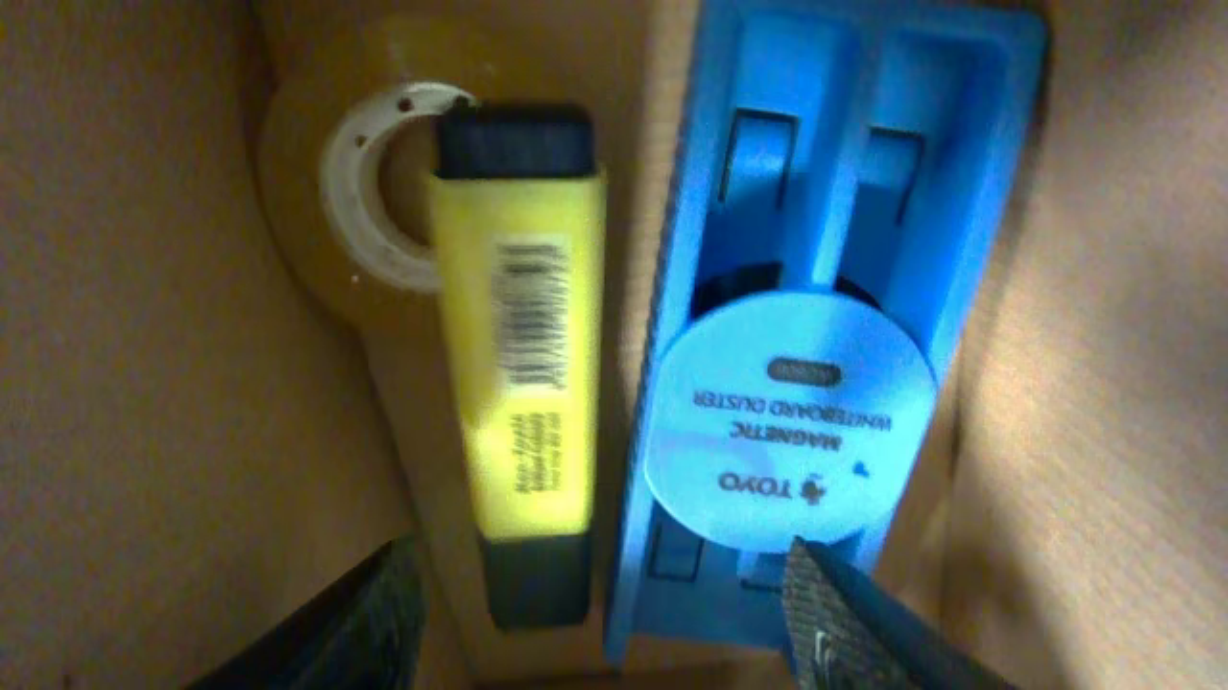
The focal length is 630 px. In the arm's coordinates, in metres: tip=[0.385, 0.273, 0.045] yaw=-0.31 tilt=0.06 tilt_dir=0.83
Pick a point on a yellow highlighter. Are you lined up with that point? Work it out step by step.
Yellow highlighter: at (519, 184)
Where the gripper would land: (604, 410)
Offset right in the image ≈ -0.012 m
Offset up in the image ≈ 0.057 m
Image right, in the arm's axes = (cos(yaw), sin(yaw)) = (cos(-0.31), sin(-0.31)) = (0.952, -0.305)
Image up, in the arm's axes = (-sin(yaw), cos(yaw)) = (0.305, 0.952)
Move = offset right · image right + offset up · image up = -0.012 · (0.952, -0.305) + 0.057 · (0.305, 0.952) = (0.006, 0.058) m
Target = tip + move = (0.385, 0.273) + (0.006, 0.058) = (0.391, 0.331) m
Length of the move = √(0.006² + 0.058²) = 0.058 m
Lined up (within 0.02 m)? 0.058 ≥ 0.02, so no
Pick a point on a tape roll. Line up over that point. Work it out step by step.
Tape roll: at (390, 75)
Where the gripper would land: (604, 410)
Offset right in the image ≈ -0.035 m
Offset up in the image ≈ 0.071 m
Image right, in the arm's axes = (cos(yaw), sin(yaw)) = (cos(-0.31), sin(-0.31)) = (0.952, -0.305)
Image up, in the arm's axes = (-sin(yaw), cos(yaw)) = (0.305, 0.952)
Move = offset right · image right + offset up · image up = -0.035 · (0.952, -0.305) + 0.071 · (0.305, 0.952) = (-0.012, 0.078) m
Target = tip + move = (0.385, 0.273) + (-0.012, 0.078) = (0.373, 0.351) m
Length of the move = √((-0.012)² + 0.078²) = 0.079 m
Already lined up (within 0.02 m)? 0.079 ≥ 0.02, so no
